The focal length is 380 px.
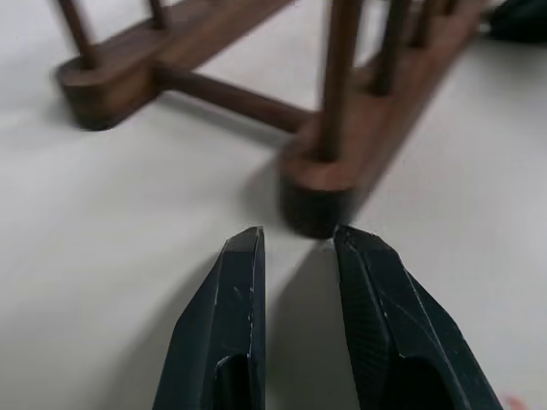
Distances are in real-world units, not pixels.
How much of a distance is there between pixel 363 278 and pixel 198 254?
0.05 m

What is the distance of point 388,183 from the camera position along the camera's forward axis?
0.12m

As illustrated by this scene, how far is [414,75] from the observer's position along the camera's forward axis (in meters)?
0.14

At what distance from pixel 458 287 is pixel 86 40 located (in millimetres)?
146

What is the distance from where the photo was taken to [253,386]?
0.203 ft

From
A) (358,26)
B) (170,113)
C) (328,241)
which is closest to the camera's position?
(358,26)

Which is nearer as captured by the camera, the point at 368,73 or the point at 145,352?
the point at 145,352

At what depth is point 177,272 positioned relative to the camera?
102 mm

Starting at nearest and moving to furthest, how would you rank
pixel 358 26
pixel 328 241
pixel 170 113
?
pixel 358 26, pixel 328 241, pixel 170 113

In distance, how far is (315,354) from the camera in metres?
0.09

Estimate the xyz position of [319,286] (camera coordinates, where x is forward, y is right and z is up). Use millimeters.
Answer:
(101, 12, -22)

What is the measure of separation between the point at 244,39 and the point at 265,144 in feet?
0.30

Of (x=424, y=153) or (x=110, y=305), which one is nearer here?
(x=110, y=305)

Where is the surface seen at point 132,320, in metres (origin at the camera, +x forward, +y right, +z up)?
(0.093, -0.035, -0.029)

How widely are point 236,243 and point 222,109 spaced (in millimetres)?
82

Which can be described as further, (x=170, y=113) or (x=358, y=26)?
(x=170, y=113)

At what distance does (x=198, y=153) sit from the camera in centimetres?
13.5

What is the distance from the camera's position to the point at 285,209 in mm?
112

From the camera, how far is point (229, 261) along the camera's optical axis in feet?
0.26

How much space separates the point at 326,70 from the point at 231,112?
0.06m

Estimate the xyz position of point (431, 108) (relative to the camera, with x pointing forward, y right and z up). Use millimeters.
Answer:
(155, 64, 39)

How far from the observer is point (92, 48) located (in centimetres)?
13.9

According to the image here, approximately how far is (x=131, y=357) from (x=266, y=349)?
0.03 metres
